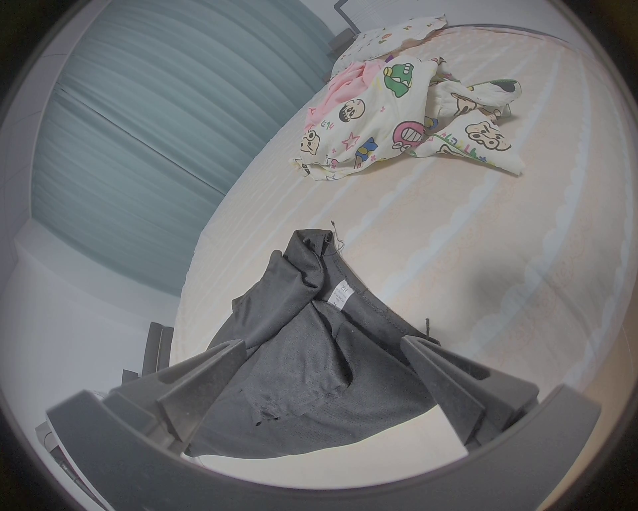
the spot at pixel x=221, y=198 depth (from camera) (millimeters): 1429
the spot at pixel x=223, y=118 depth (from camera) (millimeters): 1018
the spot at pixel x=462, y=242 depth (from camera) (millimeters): 114
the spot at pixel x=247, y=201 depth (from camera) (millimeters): 586
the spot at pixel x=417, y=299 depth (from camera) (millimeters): 123
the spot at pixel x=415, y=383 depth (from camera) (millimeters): 89
